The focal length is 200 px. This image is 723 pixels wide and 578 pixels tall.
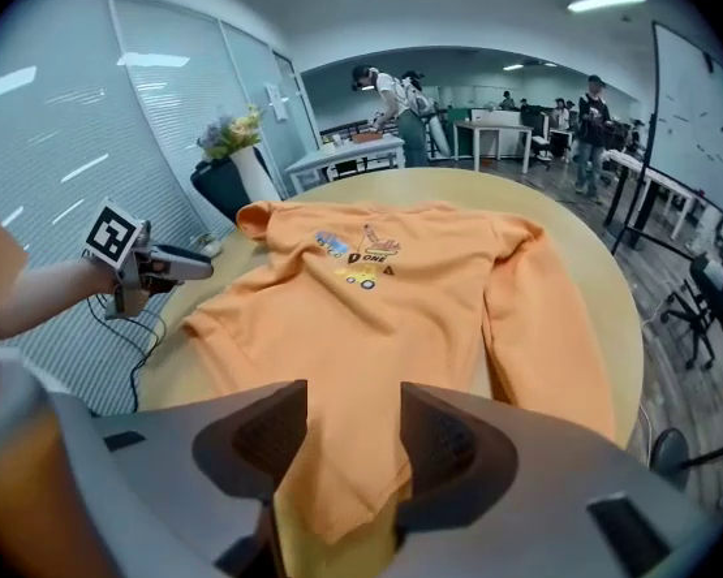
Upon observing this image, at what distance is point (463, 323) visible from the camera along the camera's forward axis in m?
0.18

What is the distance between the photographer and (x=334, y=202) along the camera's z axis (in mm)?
546

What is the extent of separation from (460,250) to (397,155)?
150.3cm

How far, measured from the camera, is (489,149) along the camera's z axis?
270.7 centimetres

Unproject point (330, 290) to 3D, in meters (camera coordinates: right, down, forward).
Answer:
(-0.039, 0.003, 0.243)

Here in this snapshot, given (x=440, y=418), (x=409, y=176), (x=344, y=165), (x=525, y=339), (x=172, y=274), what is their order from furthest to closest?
(x=344, y=165) → (x=409, y=176) → (x=172, y=274) → (x=525, y=339) → (x=440, y=418)

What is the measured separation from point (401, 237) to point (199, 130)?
1388 millimetres

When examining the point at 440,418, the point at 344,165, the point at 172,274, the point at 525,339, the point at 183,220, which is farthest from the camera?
the point at 344,165

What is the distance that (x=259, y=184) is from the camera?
51.8cm

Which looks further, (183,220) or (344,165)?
(344,165)

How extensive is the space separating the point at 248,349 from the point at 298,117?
129.33 inches

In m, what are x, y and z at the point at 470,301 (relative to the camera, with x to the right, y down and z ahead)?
(0.115, 0.013, 0.192)

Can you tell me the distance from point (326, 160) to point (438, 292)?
5.236 ft

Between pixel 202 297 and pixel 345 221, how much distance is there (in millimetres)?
344

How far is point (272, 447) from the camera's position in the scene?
73 millimetres

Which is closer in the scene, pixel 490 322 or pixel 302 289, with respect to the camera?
pixel 490 322

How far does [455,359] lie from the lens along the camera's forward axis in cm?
15.6

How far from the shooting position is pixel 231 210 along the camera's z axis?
88.9 cm

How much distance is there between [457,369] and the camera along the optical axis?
15.0 cm

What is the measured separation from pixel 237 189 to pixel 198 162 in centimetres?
38.0

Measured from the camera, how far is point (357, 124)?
286.7cm

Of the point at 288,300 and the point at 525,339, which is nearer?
the point at 525,339

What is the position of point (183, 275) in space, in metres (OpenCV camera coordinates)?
(-0.264, -0.020, 0.227)
